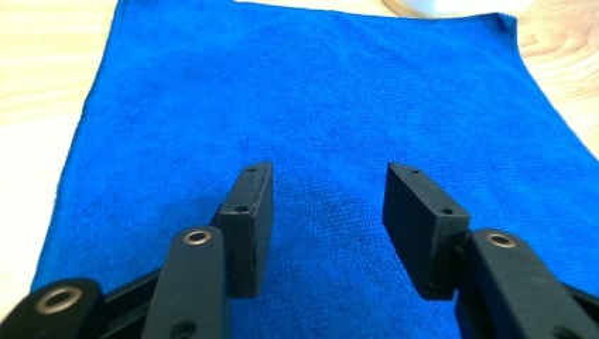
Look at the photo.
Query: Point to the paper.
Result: Not in the image.
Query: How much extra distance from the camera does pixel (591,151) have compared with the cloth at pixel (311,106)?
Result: 2.9cm.
